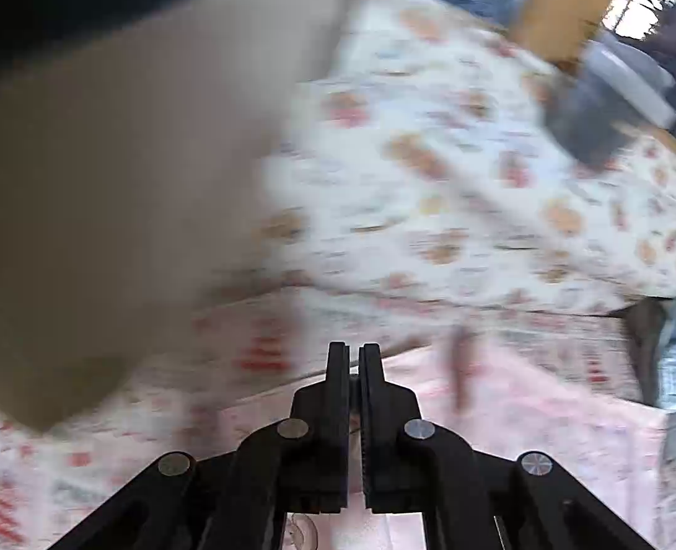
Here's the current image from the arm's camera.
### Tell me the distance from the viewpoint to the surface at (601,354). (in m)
Approx. 0.364m

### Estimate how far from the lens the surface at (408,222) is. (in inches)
Approx. 11.1in

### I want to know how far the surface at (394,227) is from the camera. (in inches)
Approx. 11.1in

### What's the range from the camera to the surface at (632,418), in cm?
Approx. 31.3cm

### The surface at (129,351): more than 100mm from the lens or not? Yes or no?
Yes

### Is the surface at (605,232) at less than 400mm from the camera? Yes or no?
Yes

